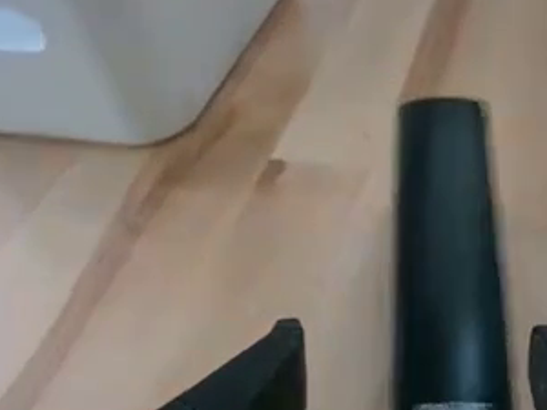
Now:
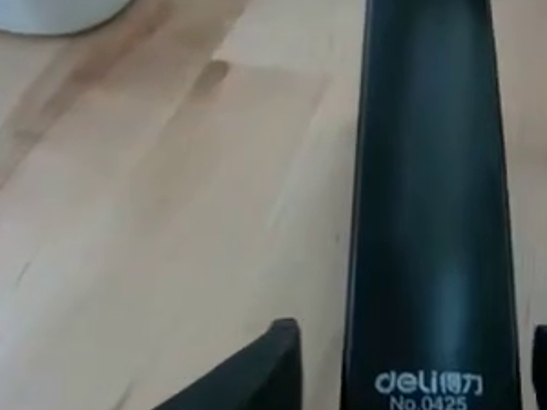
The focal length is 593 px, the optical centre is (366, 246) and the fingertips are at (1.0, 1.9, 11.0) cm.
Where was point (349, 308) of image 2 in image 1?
[392, 359]
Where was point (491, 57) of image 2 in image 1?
[488, 166]
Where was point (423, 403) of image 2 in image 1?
out of view
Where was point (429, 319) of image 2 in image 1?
[452, 363]
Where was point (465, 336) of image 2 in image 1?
[480, 375]
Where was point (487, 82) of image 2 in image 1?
[487, 189]
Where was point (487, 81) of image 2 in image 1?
[487, 187]
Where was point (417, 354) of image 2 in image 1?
[444, 389]
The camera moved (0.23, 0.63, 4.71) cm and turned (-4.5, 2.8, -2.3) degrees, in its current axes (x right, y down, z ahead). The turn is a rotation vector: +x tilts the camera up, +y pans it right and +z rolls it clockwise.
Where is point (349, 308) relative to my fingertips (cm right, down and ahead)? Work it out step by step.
In image 1: (392, 359)
Lens distortion: small, but there's too little parallax to triangulate reliably
Depth by eye ≈ 10.4 cm
Right of the camera = (x − centre x) × depth / focal length = (349 − 366) × 10.4 / 593 = -0.3 cm
Down from the camera = (y − centre y) × depth / focal length = (308 − 246) × 10.4 / 593 = 1.1 cm
From the fingertips = (right, down, depth) − fingertips = (-0.3, 1.1, 10.4) − (1.0, 1.9, 11.0) = (-1.3, -0.8, -0.6) cm
Would the fingertips close on that exact spot? yes
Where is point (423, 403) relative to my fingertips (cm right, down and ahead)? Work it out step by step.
In image 1: out of view, so can't triangulate
Depth by eye ≈ 9.5 cm
Right of the camera = (x − centre x) × depth / focal length = (423 − 366) × 9.5 / 593 = 0.9 cm
Down from the camera = (y − centre y) × depth / focal length = (403 − 246) × 9.5 / 593 = 2.5 cm
From the fingertips = (right, down, depth) − fingertips = (0.9, 2.5, 9.5) − (1.0, 1.9, 11.0) = (-0.1, 0.6, -1.5) cm
Would the fingertips close on that exact spot? yes
